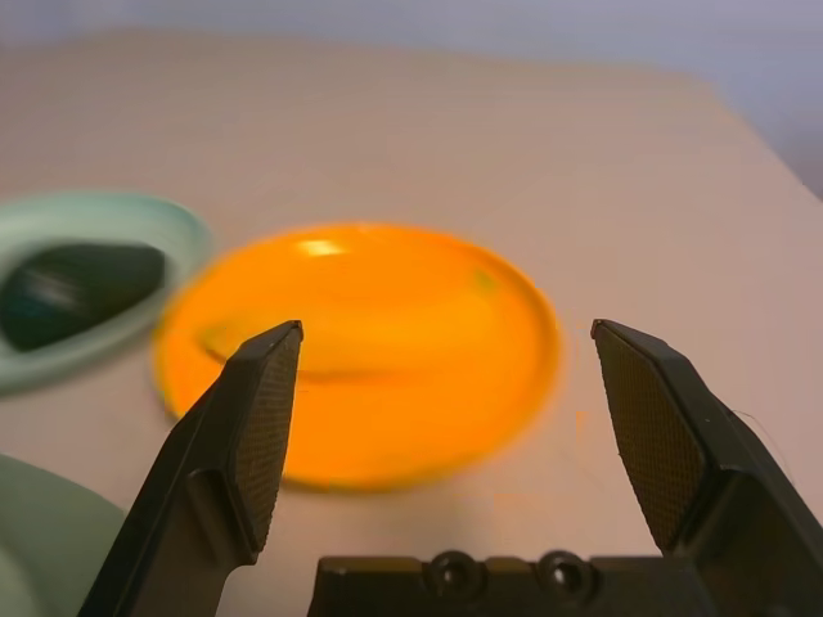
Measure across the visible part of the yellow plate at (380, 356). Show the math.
True size: about 19.0 cm
Edge pixels: (156, 356), (558, 356)
Size in pixels = 558 - 156 = 402 px
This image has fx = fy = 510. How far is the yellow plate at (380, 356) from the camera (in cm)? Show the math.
Depth = focal length * true size / size in pixels = 510 * 19.0 / 402 = 24.1 cm
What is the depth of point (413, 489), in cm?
20.5
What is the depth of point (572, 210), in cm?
38.6
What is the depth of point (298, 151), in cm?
46.7
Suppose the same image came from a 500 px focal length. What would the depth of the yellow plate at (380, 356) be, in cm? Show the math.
Depth = focal length * true size / size in pixels = 500 * 19.0 / 402 = 23.6 cm
